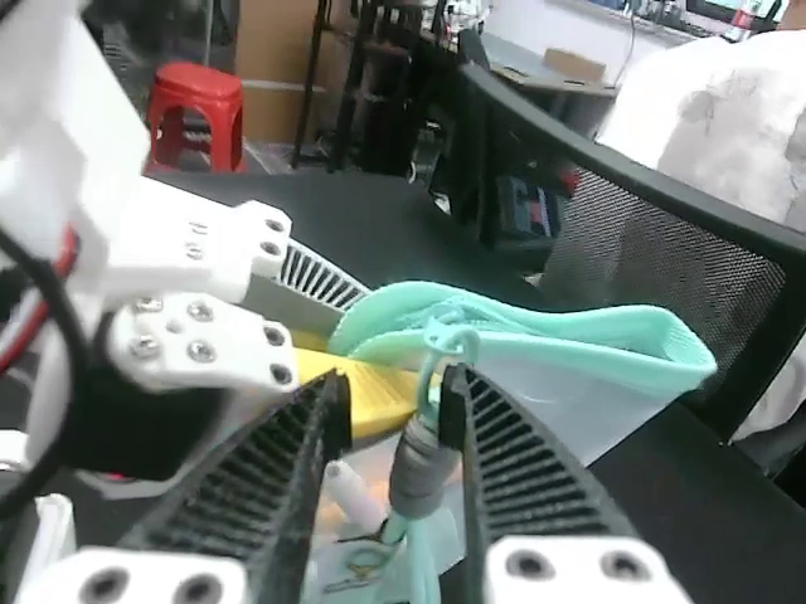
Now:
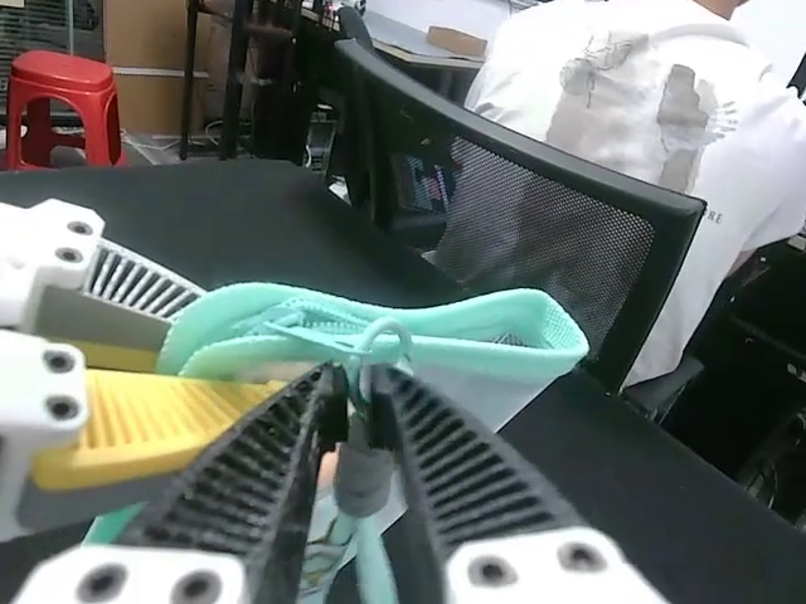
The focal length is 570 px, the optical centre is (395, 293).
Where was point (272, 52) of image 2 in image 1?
[387, 70]
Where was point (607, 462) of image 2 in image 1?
[705, 511]
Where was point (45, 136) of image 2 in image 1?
[176, 140]
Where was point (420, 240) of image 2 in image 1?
[521, 264]
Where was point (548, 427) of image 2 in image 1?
[643, 466]
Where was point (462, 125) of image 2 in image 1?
[576, 151]
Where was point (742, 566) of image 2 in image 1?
out of view
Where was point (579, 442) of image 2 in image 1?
[677, 486]
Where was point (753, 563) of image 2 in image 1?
out of view
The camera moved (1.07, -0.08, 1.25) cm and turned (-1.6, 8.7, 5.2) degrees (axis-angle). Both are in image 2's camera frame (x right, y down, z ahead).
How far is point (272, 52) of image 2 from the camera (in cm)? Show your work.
Match in image 1: (387, 70)
Lens distortion: small
With the camera's turn undone = (387, 70) rotated by (1.6, -8.7, -5.2) degrees = (277, 53)
Shift in x = 277 - 272 = 5 px, too small to triangulate
Estimated depth ≈ 141.2 cm
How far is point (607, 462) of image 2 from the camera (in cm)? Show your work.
Match in image 1: (705, 511)
Lens distortion: small
With the camera's turn undone = (705, 511) rotated by (1.6, -8.7, -5.2) degrees = (614, 456)
Shift in x = 614 - 607 = 7 px, too small to triangulate
Estimated depth ≈ 43.3 cm
